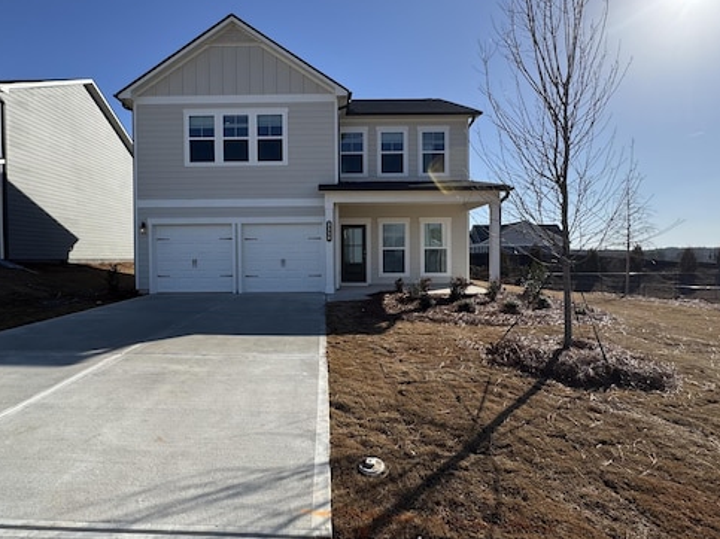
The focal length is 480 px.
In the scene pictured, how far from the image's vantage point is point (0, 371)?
18.4ft

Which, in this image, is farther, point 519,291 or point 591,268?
point 591,268

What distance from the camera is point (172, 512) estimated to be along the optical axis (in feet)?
9.45

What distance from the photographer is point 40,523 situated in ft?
8.92

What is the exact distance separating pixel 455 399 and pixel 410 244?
11.3 m

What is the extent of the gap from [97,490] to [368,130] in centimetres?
1446

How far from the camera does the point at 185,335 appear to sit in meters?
7.98

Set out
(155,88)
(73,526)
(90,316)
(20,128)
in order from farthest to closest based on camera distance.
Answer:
(20,128), (155,88), (90,316), (73,526)

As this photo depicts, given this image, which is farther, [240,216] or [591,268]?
[591,268]

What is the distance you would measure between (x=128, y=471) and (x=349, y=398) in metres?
2.27

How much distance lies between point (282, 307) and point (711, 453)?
339 inches

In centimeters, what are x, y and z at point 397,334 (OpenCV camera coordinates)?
(62, 110, 828)

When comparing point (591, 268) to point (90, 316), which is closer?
point (90, 316)

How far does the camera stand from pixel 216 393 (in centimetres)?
508

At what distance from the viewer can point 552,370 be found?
5985 millimetres

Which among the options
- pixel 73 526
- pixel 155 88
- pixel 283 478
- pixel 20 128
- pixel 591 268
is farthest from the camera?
pixel 591 268

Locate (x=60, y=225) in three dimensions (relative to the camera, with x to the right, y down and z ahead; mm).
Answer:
(-13516, -1986, 20717)

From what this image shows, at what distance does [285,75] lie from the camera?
14.0 metres

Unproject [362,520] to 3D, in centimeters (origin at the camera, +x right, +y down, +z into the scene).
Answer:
(1, 150, 289)

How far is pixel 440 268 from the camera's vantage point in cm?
1616

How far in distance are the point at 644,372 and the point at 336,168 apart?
399 inches

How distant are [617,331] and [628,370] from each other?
329 centimetres

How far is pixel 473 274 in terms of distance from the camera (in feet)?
75.8
